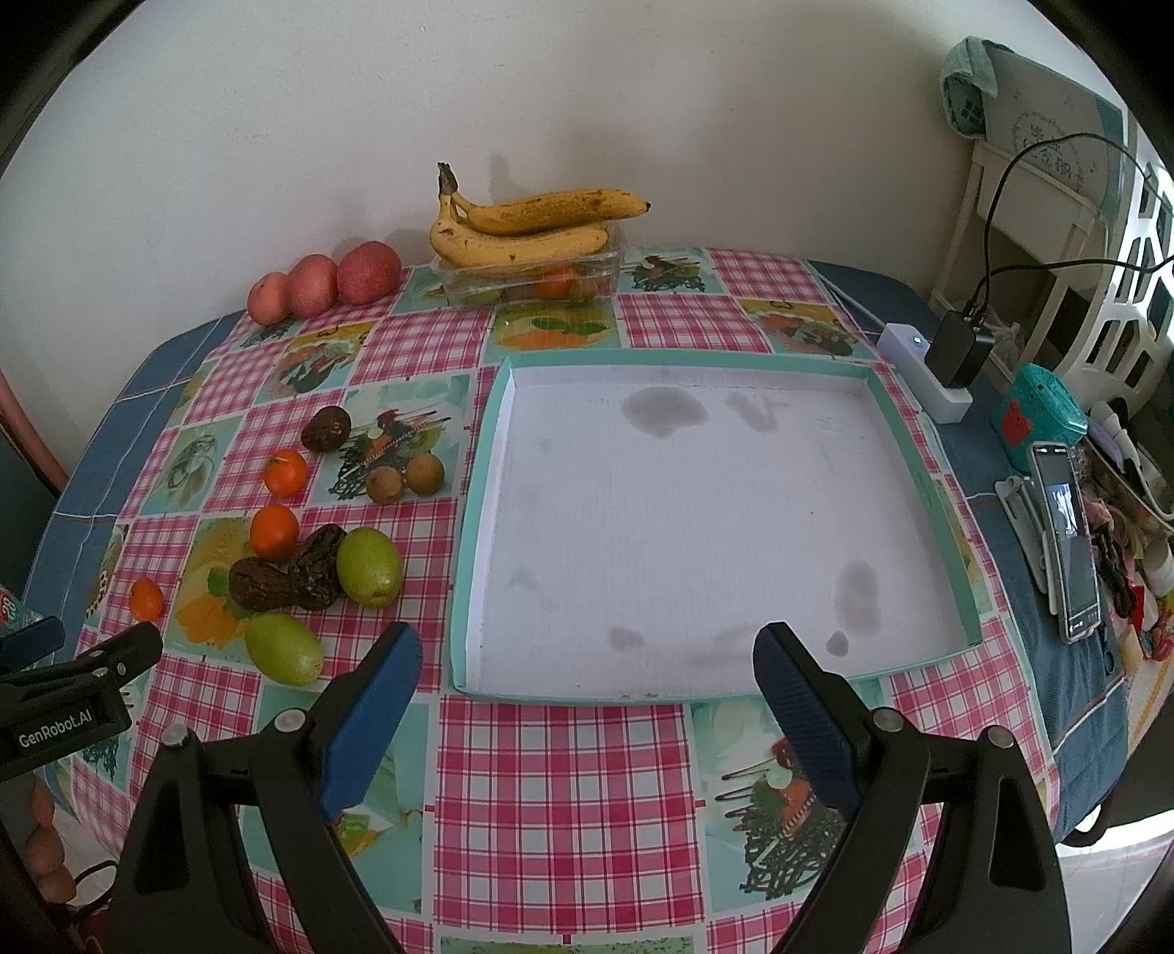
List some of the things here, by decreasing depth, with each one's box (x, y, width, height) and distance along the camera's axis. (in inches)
1. small brown round fruit: [247, 272, 44, 55], 16.7 in
2. small brown round fruit: [337, 241, 64, 64], 16.4 in
3. small brown round fruit: [288, 254, 50, 64], 16.3 in
4. green fruit: [460, 288, 42, 17], 16.0 in
5. small brown round fruit: [566, 278, 32, 24], 15.5 in
6. clear plastic container: [431, 225, 193, 80], 14.7 in
7. yellow banana: [453, 189, 197, 47], 14.5 in
8. yellow banana: [429, 164, 179, 104], 13.9 in
9. white power strip: [878, 324, 94, 100], 13.3 in
10. dark brown dried fruit: [301, 406, 50, 47], 11.6 in
11. small brown round fruit: [404, 454, 41, 41], 10.7 in
12. small brown round fruit: [365, 466, 39, 39], 10.5 in
13. white tray: [451, 349, 530, 353], 10.4 in
14. green fruit: [336, 528, 67, 80], 8.7 in
15. dark brown dried fruit: [228, 557, 68, 55], 8.6 in
16. dark brown dried fruit: [289, 524, 57, 87], 8.5 in
17. green fruit: [244, 612, 80, 74], 7.5 in

